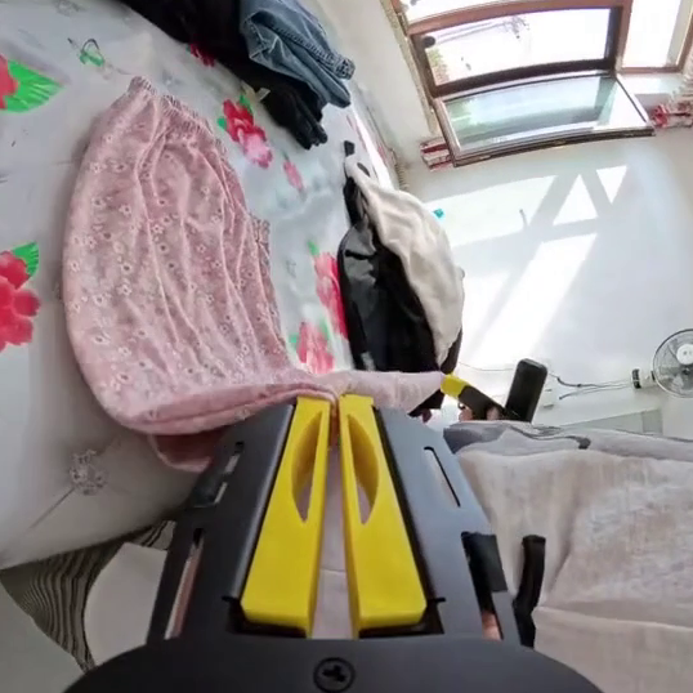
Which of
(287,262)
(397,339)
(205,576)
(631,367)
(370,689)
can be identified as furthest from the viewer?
(631,367)

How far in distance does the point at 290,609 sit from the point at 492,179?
114.44 inches

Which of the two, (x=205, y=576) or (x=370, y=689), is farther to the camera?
(x=205, y=576)

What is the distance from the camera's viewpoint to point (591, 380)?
2065mm

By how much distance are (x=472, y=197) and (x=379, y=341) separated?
2097 millimetres

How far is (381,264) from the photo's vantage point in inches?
40.51

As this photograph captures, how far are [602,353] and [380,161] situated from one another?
1839 mm

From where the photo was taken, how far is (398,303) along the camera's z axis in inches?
39.37

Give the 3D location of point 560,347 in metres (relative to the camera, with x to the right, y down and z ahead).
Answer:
(1.423, -0.029, 2.176)

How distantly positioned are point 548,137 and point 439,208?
944mm

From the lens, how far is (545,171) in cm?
228.7

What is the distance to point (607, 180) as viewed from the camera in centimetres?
211.9

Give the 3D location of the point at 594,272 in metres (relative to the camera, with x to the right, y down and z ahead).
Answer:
(1.677, -0.548, 2.127)

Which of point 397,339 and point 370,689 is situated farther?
point 397,339

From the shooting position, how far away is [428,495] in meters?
0.081

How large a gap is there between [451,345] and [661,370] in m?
1.847

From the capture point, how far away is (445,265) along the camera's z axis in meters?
1.141

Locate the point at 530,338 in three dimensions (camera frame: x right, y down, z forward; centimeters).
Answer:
(122.9, -8.1, 226.5)

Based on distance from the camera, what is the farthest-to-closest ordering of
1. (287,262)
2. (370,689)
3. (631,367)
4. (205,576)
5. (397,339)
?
(631,367) → (397,339) → (287,262) → (205,576) → (370,689)

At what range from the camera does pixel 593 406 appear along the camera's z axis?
2.037 meters

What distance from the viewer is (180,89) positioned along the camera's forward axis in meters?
0.402

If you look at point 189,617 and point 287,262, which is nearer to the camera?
point 189,617

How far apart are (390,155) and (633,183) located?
1.811m
